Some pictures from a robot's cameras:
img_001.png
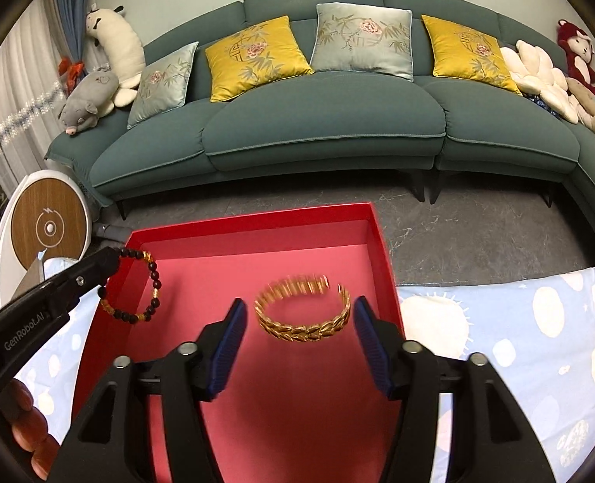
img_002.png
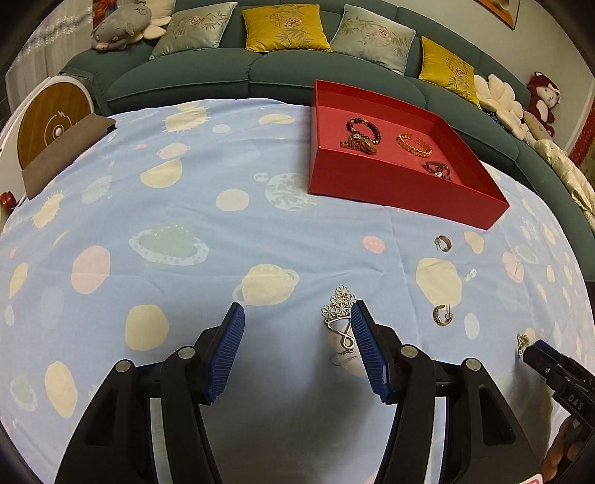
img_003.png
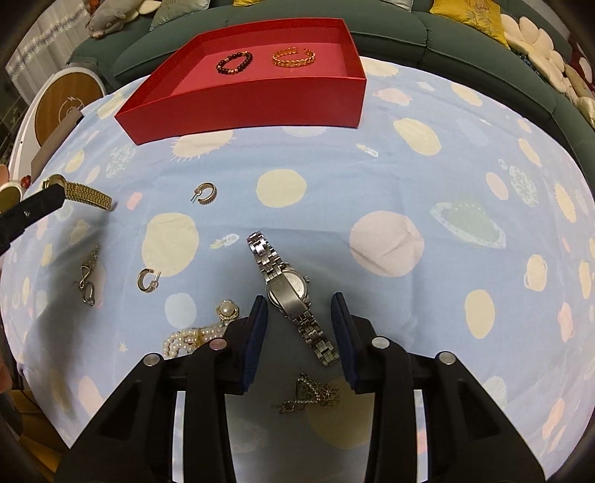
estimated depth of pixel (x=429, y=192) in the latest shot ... 14.7 cm.
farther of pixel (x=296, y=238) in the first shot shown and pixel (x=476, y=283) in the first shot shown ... Pixel (x=476, y=283) in the first shot shown.
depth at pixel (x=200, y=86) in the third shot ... 23.0 cm.
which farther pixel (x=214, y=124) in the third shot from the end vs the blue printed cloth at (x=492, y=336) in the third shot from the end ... Pixel (x=214, y=124) in the third shot from the end.
